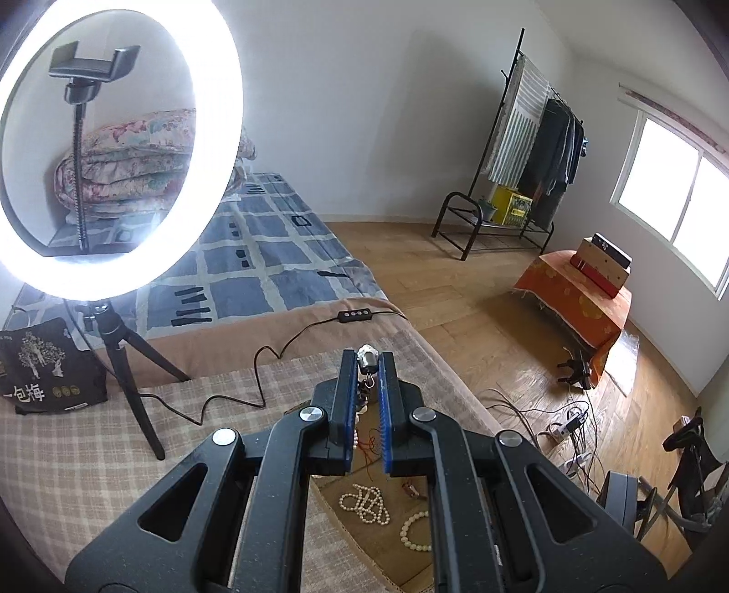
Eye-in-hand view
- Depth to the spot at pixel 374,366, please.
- 118 mm
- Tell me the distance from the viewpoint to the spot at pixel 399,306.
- 1189 mm
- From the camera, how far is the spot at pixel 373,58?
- 1165 mm
